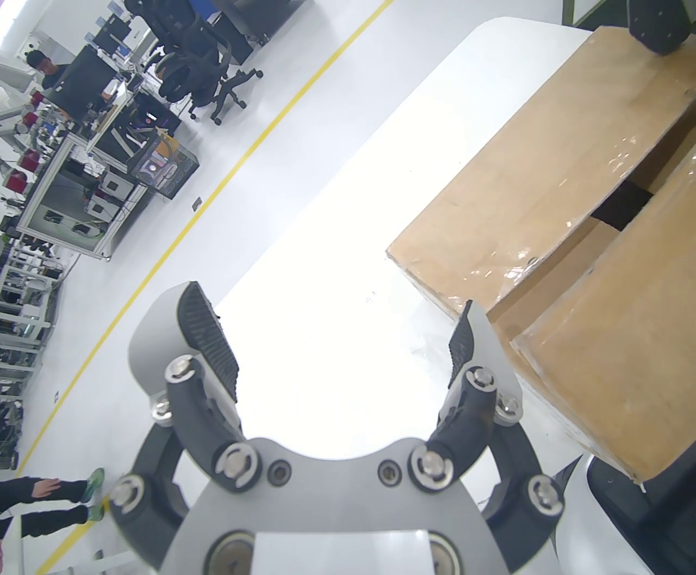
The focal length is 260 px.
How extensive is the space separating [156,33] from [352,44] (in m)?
1.80

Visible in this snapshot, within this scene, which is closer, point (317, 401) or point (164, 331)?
point (164, 331)

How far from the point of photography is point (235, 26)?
100.61 inches

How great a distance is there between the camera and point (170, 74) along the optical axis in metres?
2.20

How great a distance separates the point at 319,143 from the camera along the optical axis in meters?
1.63

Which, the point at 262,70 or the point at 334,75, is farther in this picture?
the point at 262,70

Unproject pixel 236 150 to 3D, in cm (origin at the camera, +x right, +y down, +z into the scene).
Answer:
(-87.4, -117.9, 216.0)

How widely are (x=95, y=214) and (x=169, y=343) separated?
11.982ft

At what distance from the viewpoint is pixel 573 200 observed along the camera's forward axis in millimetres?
181

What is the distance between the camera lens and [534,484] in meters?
0.06

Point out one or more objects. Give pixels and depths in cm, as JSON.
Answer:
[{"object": "bench", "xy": [348, 219], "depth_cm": 50.7}, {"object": "box", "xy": [544, 164], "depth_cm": 20.2}]

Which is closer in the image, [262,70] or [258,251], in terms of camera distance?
[258,251]

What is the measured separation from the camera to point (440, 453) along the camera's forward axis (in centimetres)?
6.1

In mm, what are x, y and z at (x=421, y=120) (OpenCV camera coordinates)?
(159, -327, 489)

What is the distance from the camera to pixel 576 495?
457 mm

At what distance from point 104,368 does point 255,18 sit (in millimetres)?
3721

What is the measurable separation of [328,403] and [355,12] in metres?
2.87

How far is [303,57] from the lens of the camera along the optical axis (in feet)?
6.95
